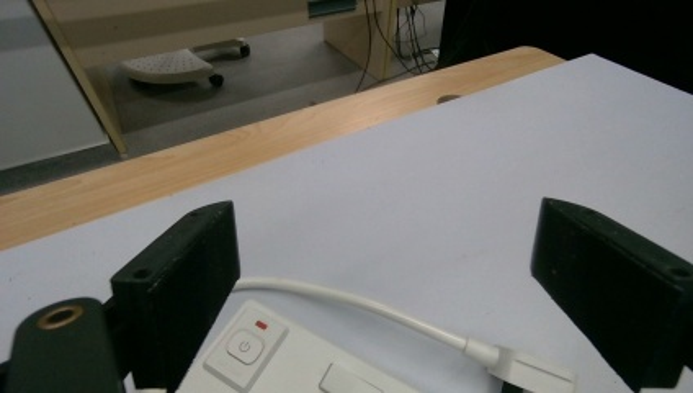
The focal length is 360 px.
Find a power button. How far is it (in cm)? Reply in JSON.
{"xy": [244, 346], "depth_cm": 18.6}
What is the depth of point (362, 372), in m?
0.181
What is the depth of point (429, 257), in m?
0.261
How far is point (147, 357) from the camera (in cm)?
6.4
